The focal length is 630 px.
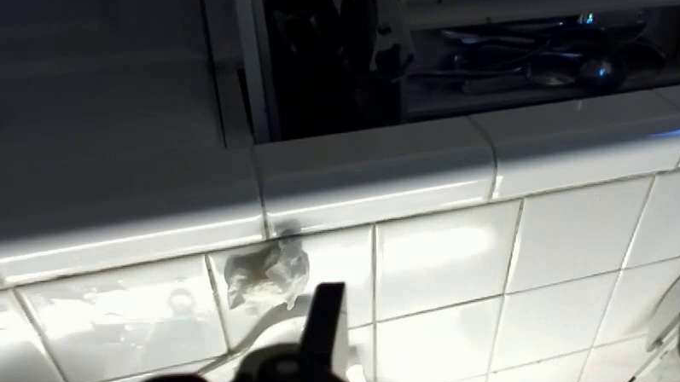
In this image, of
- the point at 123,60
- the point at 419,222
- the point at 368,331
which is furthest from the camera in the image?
the point at 123,60

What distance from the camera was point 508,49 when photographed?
0.543 metres

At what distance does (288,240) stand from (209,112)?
0.132 metres

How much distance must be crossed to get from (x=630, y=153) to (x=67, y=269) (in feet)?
1.251

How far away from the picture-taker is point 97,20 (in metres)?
0.615

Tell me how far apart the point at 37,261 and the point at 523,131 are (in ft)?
1.044

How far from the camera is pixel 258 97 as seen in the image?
463mm

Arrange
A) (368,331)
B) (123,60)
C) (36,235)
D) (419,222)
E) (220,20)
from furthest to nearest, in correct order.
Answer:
(220,20), (123,60), (368,331), (419,222), (36,235)

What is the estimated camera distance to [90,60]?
550 millimetres

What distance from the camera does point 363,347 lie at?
0.502m

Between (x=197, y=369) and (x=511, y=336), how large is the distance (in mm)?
267

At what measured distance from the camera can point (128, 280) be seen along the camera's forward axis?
40.8cm

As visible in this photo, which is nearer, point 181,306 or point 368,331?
point 181,306

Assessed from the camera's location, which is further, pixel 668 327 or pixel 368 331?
pixel 668 327

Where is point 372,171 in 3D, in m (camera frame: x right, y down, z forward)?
(0.021, -0.012, 0.404)

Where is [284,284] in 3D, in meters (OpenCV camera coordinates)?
(-0.035, 0.060, 0.405)

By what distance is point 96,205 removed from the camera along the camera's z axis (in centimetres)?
38.4

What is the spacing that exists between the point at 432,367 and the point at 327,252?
7.33 inches

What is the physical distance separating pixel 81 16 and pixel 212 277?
336 millimetres

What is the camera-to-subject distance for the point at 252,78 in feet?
1.494

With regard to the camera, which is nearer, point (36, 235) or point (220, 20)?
point (36, 235)

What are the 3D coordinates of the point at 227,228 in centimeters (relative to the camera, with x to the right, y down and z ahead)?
(-6.9, 2.3, 39.6)

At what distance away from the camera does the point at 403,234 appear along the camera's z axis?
1.421 feet
